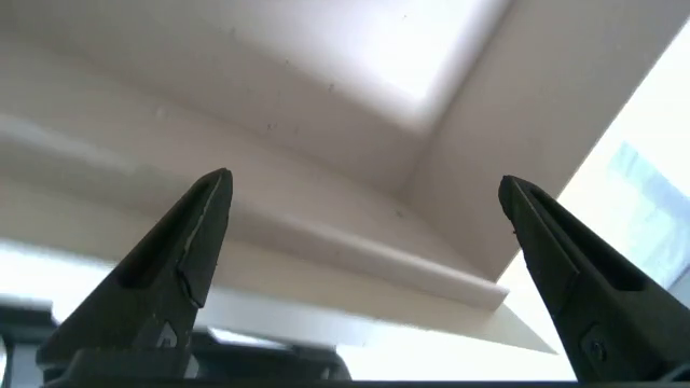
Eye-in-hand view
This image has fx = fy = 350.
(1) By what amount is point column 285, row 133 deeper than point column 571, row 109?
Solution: 2.6 in.
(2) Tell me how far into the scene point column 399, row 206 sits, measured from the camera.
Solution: 11.3 in.
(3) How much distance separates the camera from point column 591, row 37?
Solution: 8.0 in.
